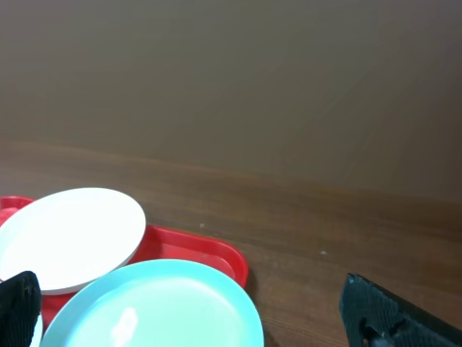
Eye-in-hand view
you're the gripper. is the white plate at (68, 236) less than 20 inches from your fingertips? (Y/N)
Answer:
Y
How much more forward travel do the fingers need to be level with the blue plate at (165, 308)?
Answer:
Roughly 5.9 inches
Relative to where the hand is now, is the blue plate at (165, 308) left or right?
Answer:
Left
vertical offset, wrist-cam image, gripper line to the blue plate at (165, 308)
Answer:
Down by 7.0 inches
